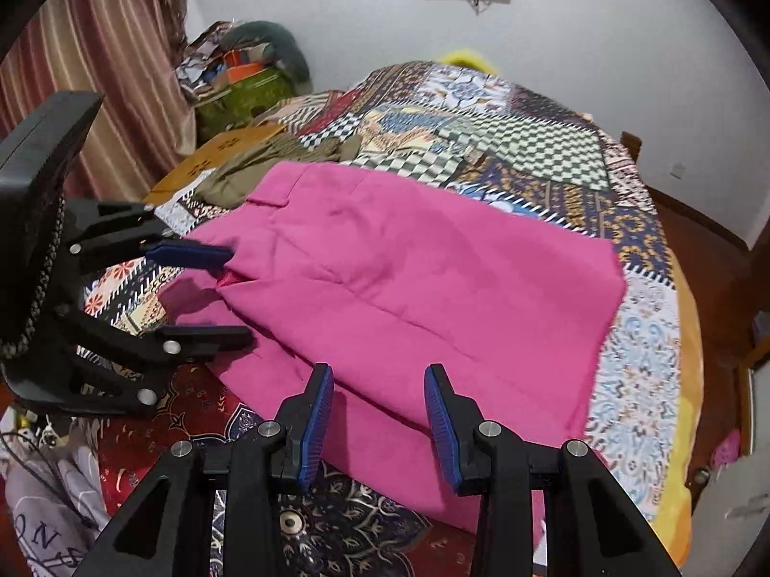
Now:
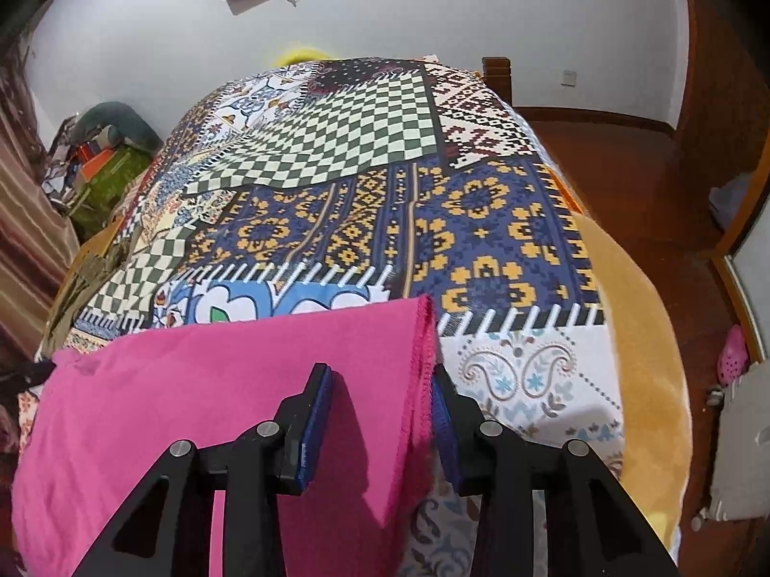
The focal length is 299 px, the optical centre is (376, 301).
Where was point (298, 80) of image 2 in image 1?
[499, 91]
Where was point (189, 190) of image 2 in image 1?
[441, 132]
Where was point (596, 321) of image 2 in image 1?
[672, 287]
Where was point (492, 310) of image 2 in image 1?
[637, 266]
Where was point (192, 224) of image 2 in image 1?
[460, 157]
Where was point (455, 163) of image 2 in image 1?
[618, 202]
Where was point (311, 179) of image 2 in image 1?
[532, 172]
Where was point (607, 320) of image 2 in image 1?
[676, 289]
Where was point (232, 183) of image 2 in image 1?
[479, 145]
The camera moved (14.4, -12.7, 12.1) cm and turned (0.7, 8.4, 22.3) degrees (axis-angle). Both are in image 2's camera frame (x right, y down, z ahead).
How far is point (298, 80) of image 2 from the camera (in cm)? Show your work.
In image 1: (499, 91)
Lens distortion: too large to triangulate
Depth by eye ≈ 41.3 cm
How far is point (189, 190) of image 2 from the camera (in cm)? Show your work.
In image 1: (441, 132)
Lens distortion: too large to triangulate
Depth by eye ≈ 26.2 cm
